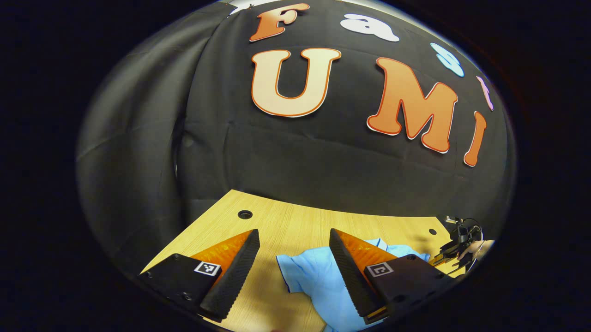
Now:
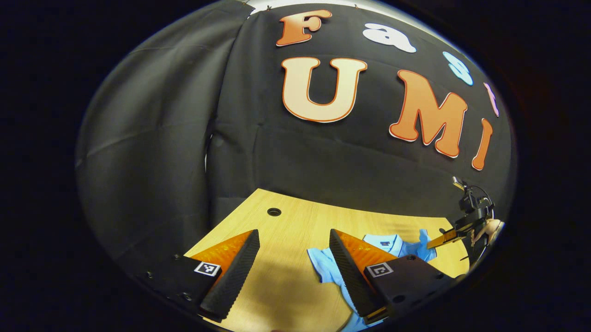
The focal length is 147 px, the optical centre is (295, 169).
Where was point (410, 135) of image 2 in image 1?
[391, 128]
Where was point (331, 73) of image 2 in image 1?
[301, 64]
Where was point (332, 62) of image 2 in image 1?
[303, 52]
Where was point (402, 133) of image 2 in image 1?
[382, 126]
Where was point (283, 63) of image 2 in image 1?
[253, 58]
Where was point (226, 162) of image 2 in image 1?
[197, 163]
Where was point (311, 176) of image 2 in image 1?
[283, 175]
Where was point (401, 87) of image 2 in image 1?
[380, 75]
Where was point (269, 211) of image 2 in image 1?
[240, 213]
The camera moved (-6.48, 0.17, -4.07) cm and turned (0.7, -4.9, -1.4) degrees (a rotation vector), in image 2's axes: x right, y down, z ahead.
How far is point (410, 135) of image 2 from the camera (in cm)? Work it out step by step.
Same point in image 1: (391, 128)
Lens distortion: too large to triangulate
Estimated depth ≈ 40.3 cm
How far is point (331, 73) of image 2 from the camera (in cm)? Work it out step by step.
Same point in image 1: (301, 64)
Lens distortion: too large to triangulate
Estimated depth ≈ 42.1 cm
